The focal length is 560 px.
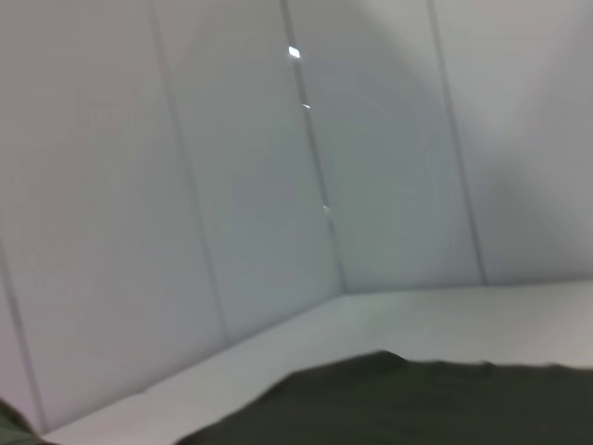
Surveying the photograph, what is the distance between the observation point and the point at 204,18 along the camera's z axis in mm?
1223

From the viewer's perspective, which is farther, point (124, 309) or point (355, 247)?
point (355, 247)

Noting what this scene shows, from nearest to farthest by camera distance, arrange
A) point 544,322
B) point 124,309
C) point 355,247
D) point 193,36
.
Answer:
point 544,322 → point 124,309 → point 193,36 → point 355,247

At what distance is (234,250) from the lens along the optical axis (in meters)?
1.224

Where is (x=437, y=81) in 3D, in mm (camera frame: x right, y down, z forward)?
(282, -297, 1170)

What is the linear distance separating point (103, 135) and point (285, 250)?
1.633 ft

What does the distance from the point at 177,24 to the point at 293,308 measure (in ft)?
2.229

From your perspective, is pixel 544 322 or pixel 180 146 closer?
pixel 544 322

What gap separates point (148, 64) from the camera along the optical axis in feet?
3.649

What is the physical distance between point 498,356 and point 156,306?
2.056 feet

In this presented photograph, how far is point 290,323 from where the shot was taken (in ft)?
4.205

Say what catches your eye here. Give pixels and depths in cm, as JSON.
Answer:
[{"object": "shirt", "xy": [417, 399], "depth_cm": 68.1}]

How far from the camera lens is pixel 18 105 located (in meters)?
0.925

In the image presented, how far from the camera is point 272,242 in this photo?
1.304 m

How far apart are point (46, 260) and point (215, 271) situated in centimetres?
34.7

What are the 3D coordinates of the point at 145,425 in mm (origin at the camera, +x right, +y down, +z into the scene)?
(-228, 295, 828)

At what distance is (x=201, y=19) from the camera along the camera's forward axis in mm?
1216

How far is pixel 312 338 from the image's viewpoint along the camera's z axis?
1.089 meters
